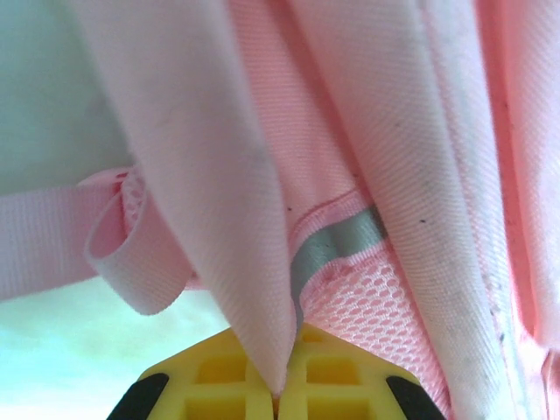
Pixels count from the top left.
[request] Who's farther from the camera here, the grey reflective strip at (x=337, y=245) or the spot at pixel (x=121, y=324)?
[reply] the spot at pixel (x=121, y=324)
[request] Please report the distance between the lens and the spot at pixel (x=408, y=356). Report lengths in meters. A rough figure will do.
[reply] 0.09 m
[request] Find the depth of the spot at pixel (x=199, y=36). Report lengths in meters. A rough figure will do.
[reply] 0.06 m
